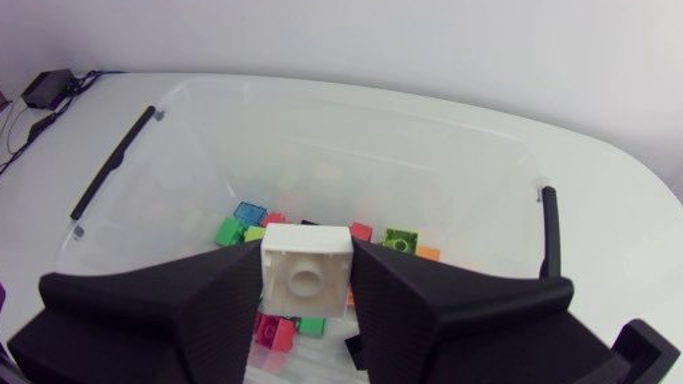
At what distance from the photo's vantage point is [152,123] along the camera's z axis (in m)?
0.19

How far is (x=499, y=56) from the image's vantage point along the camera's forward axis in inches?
14.60

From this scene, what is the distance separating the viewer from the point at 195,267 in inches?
2.41

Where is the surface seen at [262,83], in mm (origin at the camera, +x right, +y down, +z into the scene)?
(-134, -185, 482)

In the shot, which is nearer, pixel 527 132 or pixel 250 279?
pixel 250 279

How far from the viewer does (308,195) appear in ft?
0.92

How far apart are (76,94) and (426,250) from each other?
83.7cm

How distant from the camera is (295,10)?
15.14 inches

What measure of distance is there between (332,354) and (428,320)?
257mm

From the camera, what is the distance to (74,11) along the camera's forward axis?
1.308 feet

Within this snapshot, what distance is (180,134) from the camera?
0.724 feet

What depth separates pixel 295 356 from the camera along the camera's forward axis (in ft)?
0.86

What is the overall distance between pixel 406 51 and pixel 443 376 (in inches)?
17.53

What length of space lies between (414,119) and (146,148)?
189mm

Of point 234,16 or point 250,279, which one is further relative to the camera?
point 234,16

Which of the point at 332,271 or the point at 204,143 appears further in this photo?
the point at 204,143

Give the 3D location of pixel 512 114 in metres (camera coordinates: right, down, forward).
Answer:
(0.296, -0.125, 0.447)
